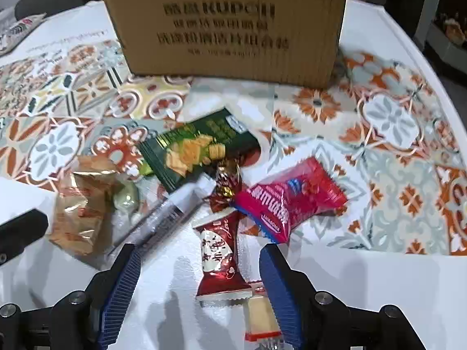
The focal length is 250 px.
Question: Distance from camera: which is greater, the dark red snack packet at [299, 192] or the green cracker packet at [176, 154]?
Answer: the green cracker packet

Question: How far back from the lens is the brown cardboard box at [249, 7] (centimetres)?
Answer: roughly 18.1 centimetres

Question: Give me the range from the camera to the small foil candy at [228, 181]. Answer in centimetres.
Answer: roughly 18.0 centimetres

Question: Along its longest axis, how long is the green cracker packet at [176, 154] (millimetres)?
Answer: roughly 85 millimetres

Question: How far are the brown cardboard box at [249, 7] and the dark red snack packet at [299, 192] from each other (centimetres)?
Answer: roughly 16.3 centimetres

